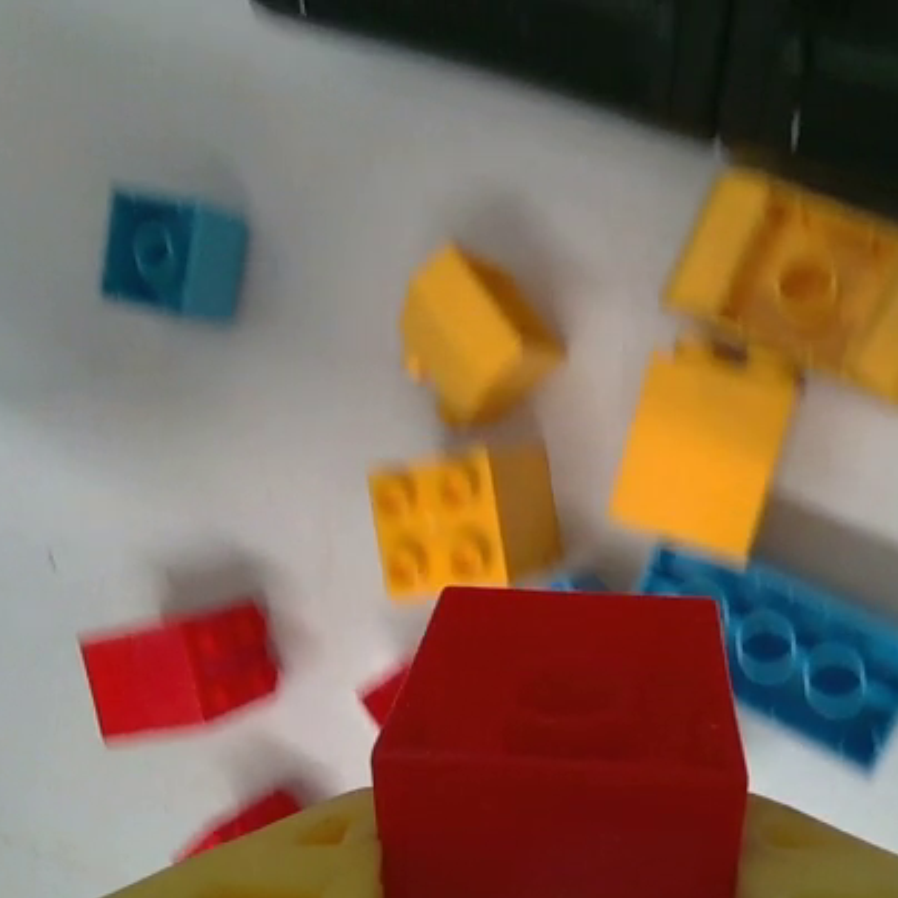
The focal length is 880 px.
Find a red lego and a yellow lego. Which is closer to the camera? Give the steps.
Red lego: pixel (563, 779), depth ≈ 7.1 cm
Yellow lego: pixel (790, 272), depth ≈ 18.5 cm
Depths: 7.1 < 18.5
Closer to the camera: red lego
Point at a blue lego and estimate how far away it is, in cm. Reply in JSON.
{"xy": [821, 663], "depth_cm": 19.1}
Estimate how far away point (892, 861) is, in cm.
7.7
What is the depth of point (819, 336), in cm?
18.4
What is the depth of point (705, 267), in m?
0.191
